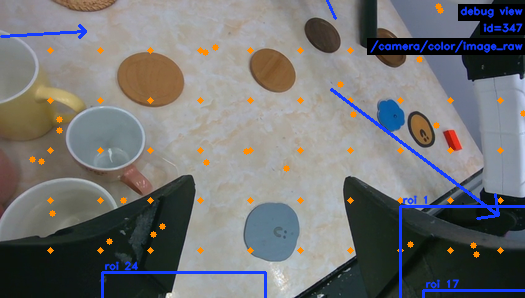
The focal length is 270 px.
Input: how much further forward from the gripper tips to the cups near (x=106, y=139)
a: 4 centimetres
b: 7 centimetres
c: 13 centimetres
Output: c
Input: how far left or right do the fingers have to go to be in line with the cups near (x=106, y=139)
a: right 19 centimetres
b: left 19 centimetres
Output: b
